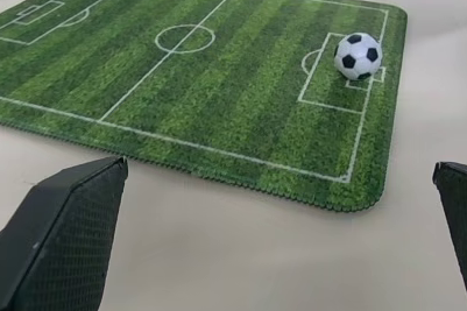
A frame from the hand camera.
- the soccer ball width (real) (metres): 0.023
